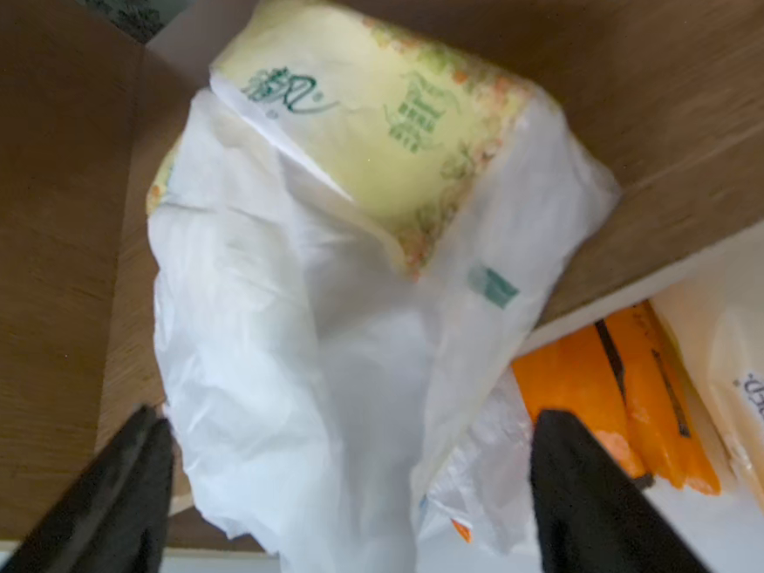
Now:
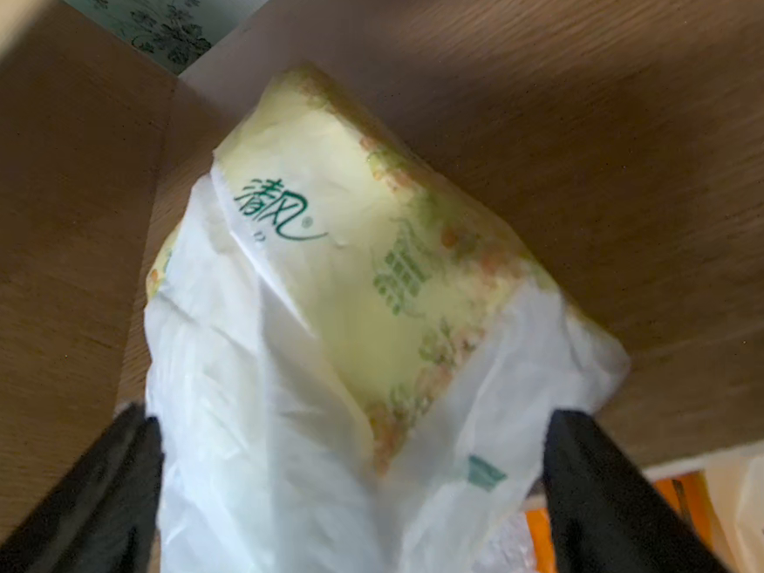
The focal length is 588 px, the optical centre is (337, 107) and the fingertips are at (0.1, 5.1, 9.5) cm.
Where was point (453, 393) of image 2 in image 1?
[475, 200]
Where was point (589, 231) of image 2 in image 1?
[572, 99]
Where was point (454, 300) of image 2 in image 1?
[470, 123]
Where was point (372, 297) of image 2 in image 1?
[389, 144]
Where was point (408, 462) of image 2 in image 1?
[438, 269]
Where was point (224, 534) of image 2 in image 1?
[256, 391]
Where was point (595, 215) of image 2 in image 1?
[576, 86]
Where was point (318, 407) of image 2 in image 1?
[349, 235]
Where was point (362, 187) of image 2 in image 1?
[368, 59]
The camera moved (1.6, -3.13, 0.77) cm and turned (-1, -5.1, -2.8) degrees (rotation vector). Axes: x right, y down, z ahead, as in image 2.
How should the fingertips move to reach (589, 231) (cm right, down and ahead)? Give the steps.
Match in image 1: (572, 99)
Lens distortion: small
With the camera's turn undone = (572, 99) rotated by (1, 5.1, 2.8) degrees = (636, 101)
Shift in y = 101 - 231 = -130 px
Pixels from centre = 101 - 107 = -6 px
Depth = (focal length * move down - pixels from centre * move ahead) / shift = (588 * (-3.13) - (-6) * 0.77) / (-130) = (-1840.44 - (-4.62)) / (-130) = -1835.82 / (-130) = 14.1 cm
Right of the camera: about 6.1 cm
Down from the camera: about 2.8 cm
From the fingertips = (right, down, depth) - fingertips = (6.1, 2.8, 14.1) - (0.1, 5.1, 9.5) = (6.0, -2.3, 4.6) cm
Between the fingers? no
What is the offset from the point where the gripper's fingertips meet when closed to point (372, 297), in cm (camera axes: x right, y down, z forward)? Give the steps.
Match in image 1: (389, 144)
Lens distortion: small
With the camera's turn undone = (389, 144) rotated by (1, 5.1, 2.8) degrees = (441, 138)
Shift in y = 138 - 297 = -159 px
Pixels from centre = 138 - 107 = 31 px
Depth = (focal length * move down - pixels from centre * move ahead) / shift = (588 * (-3.13) - 31 * 0.77) / (-159) = (-1840.44 - 23.87) / (-159) = -1864.31 / (-159) = 11.7 cm
Right of the camera: about 0.7 cm
Down from the camera: about 3.5 cm
From the fingertips = (right, down, depth) - fingertips = (0.7, 3.5, 11.7) - (0.1, 5.1, 9.5) = (0.6, -1.6, 2.2) cm
Between the fingers? no
